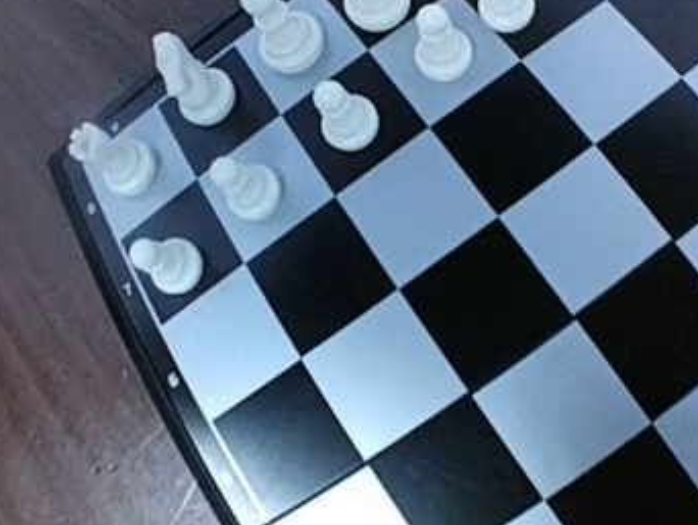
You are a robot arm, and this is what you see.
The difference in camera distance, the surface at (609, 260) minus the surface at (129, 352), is -1.4 in.
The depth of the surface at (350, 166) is 7.4 in.
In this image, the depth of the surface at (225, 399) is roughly 7.3 in.
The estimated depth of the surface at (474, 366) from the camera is 6.6 in.
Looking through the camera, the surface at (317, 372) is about 7.1 in away.
